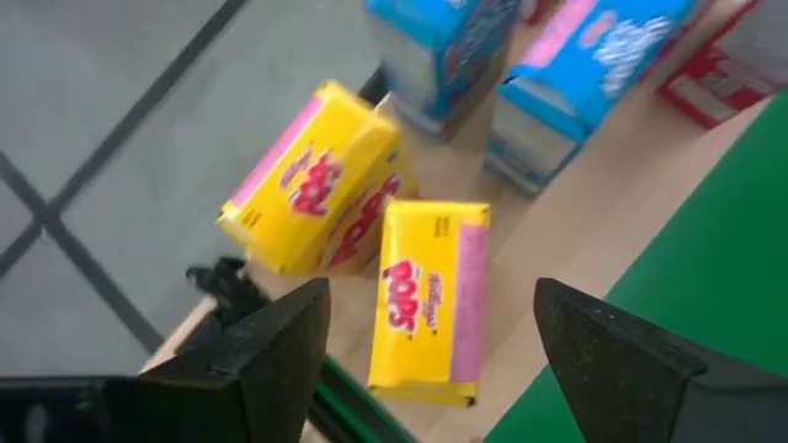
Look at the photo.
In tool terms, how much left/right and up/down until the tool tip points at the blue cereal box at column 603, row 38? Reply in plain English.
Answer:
Approximately 65 mm right and 70 mm up.
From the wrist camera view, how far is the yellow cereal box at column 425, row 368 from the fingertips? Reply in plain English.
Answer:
The yellow cereal box at column 425, row 368 is 40 mm away.
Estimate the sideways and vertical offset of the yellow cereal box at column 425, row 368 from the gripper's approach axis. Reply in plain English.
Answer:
Go 1 mm left and 37 mm down.
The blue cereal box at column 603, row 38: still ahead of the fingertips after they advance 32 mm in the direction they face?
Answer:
Yes
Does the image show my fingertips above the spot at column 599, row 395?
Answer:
Yes.
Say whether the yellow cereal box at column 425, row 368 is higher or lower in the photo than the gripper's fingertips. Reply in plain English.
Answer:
The yellow cereal box at column 425, row 368 is lower in the photo.
